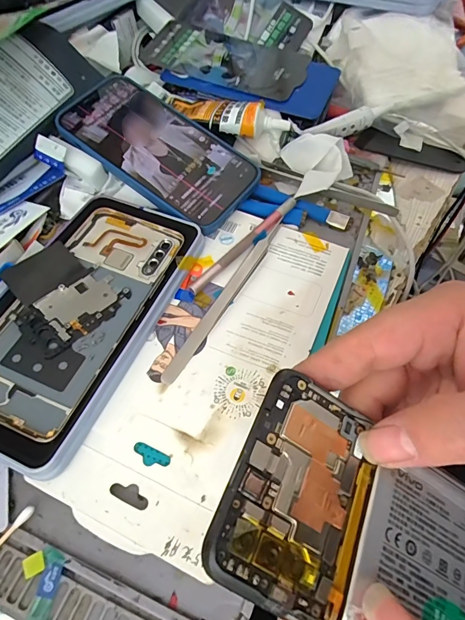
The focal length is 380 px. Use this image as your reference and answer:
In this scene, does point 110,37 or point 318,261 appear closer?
point 318,261

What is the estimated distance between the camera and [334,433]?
14.4cm

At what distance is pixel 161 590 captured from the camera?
7.26 inches

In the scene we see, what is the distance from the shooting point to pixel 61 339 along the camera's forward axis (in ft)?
0.775

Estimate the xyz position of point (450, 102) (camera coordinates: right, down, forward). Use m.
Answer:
(0.206, -0.195, 0.358)

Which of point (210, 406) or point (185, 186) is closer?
point (210, 406)

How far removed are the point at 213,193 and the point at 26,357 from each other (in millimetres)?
178

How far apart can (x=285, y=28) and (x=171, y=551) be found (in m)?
0.448

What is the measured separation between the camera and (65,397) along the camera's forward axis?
0.218 m

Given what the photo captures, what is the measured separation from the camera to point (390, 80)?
0.354 metres

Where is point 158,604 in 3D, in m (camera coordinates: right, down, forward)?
(-0.035, 0.140, 0.181)

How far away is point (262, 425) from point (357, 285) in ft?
0.608

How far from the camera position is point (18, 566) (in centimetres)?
18.7

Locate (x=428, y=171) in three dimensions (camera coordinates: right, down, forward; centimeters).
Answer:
(18.7, -13.2, 36.2)

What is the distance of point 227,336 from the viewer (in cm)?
25.0

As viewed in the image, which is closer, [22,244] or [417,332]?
[417,332]

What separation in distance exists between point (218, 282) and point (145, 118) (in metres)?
0.164

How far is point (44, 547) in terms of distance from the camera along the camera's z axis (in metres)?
0.188

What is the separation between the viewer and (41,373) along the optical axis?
225 millimetres

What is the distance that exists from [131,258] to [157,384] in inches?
3.75

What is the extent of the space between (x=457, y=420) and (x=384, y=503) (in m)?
0.041

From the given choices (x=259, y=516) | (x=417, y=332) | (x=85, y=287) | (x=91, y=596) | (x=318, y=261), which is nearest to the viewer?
(x=259, y=516)

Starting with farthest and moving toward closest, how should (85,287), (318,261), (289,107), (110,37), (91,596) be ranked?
(110,37) → (289,107) → (318,261) → (85,287) → (91,596)
